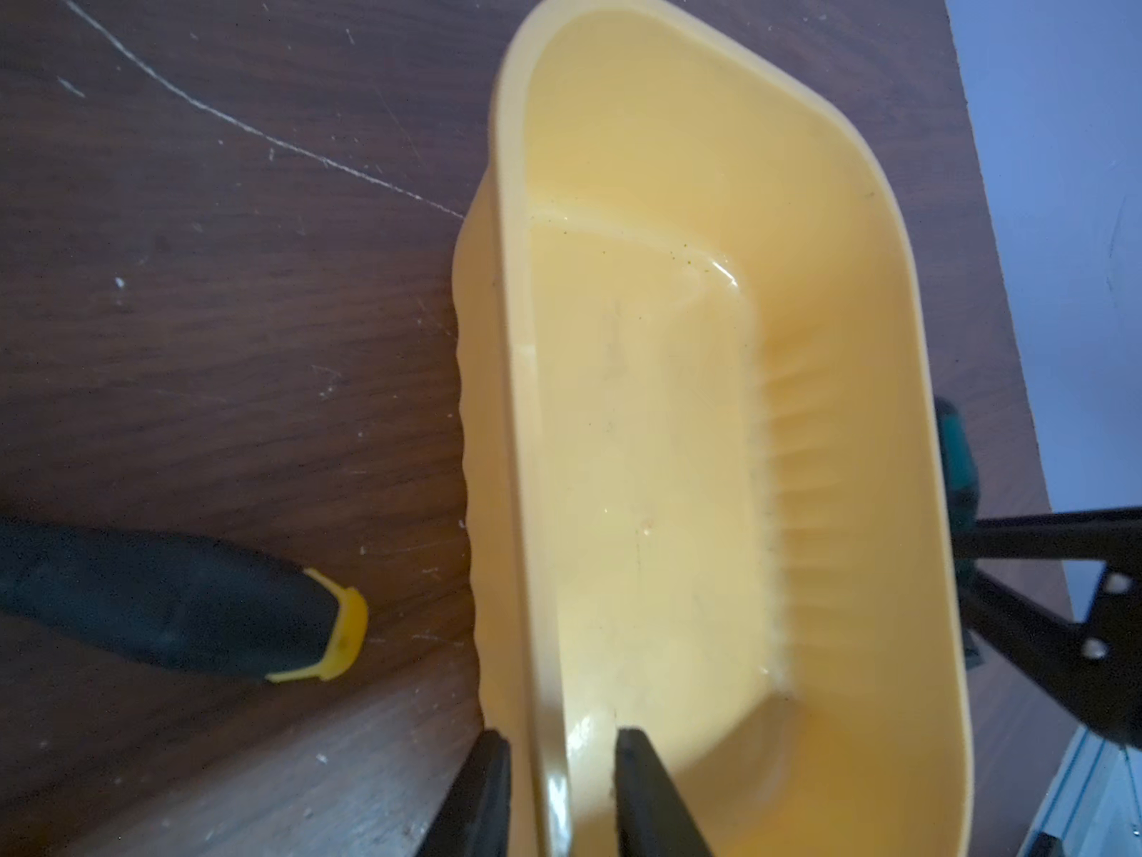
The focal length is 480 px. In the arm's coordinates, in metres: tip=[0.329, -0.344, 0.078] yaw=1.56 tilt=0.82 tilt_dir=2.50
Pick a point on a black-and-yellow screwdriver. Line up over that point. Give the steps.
Black-and-yellow screwdriver: at (186, 602)
Going straight down, the gripper lands at: (476, 685)
Error right in the picture ~ -0.064 m
Error up in the picture ~ 0.025 m
Picture right, in the arm's axes = (cos(yaw), sin(yaw)) = (cos(1.56), sin(1.56)) = (0.011, 1.000)
Picture up, in the arm's axes = (-sin(yaw), cos(yaw)) = (-1.000, 0.011)
Move = error right * picture right + error up * picture up = -0.064 * (0.011, 1.000) + 0.025 * (-1.000, 0.011) = (-0.026, -0.064) m
New position = tip + move = (0.329, -0.344) + (-0.026, -0.064) = (0.303, -0.408) m
Length of the move = sqrt((-0.026)**2 + (-0.064)**2) = 0.069 m
Lined up already (within 0.02 m)? 0.069 >= 0.02, so no
